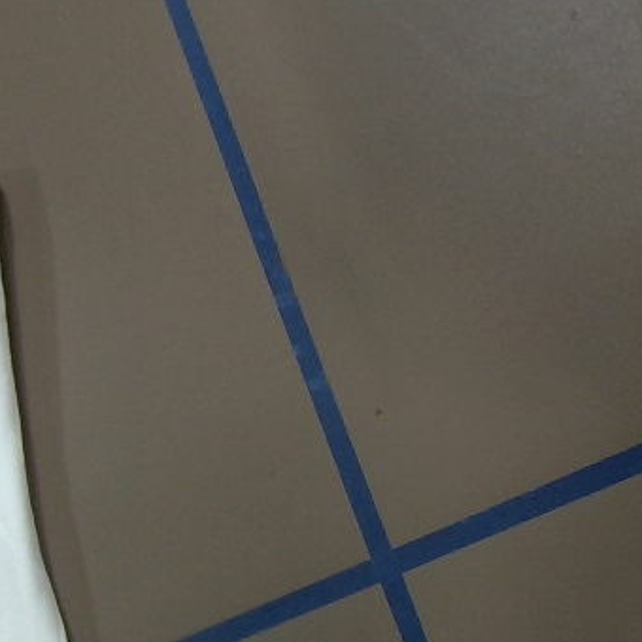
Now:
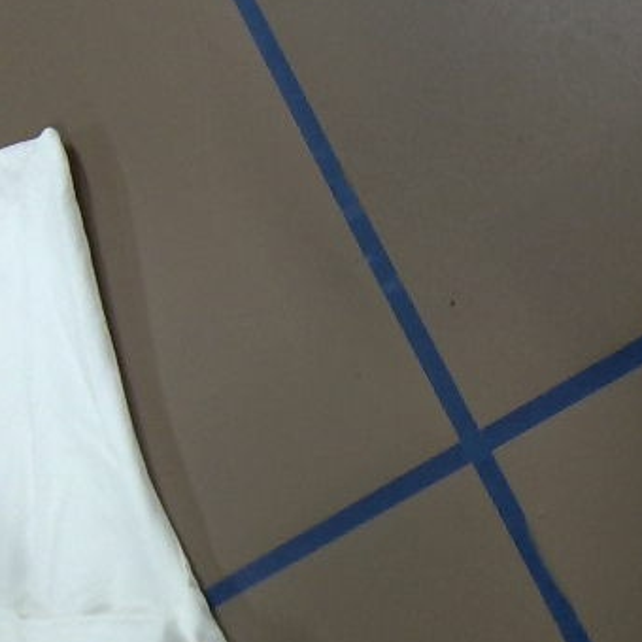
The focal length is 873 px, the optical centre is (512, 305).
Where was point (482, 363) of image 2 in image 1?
[402, 478]
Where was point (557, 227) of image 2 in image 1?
[496, 345]
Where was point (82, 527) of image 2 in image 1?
out of view
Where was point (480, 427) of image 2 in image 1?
[393, 546]
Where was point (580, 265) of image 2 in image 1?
[515, 388]
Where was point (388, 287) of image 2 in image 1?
[313, 384]
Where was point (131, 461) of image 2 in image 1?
[21, 535]
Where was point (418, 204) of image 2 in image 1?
[354, 301]
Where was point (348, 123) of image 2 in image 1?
[290, 205]
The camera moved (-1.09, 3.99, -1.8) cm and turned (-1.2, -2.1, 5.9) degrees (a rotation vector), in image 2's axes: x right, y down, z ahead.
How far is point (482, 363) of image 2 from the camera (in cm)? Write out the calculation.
Same point in image 1: (402, 478)
Lens distortion: small
With the camera's turn undone = (402, 478) rotated by (1.2, 2.1, -5.9) degrees = (452, 467)
Disparity in y = 467 - 363 = 104 px
Pixels from centre = 467 - 305 = 162 px
Depth = (focal length · move down - pixels from centre · move ahead) / disparity = (873 · 3.99 - 162 · (-1.8)) / 104 = (3483.27 - (-291.6)) / 104 = 3774.87 / 104 = 36.3 cm
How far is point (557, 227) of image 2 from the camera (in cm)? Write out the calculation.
Same point in image 1: (496, 345)
Lens distortion: small
With the camera's turn undone = (496, 345) rotated by (1.2, 2.1, -5.9) degrees = (531, 327)
Disparity in y = 327 - 227 = 100 px
Pixels from centre = 327 - 305 = 22 px
Depth = (focal length · move down - pixels from centre · move ahead) / disparity = (873 · 3.99 - 22 · (-1.8)) / 100 = (3483.27 - (-39.6)) / 100 = 3522.87 / 100 = 35.2 cm
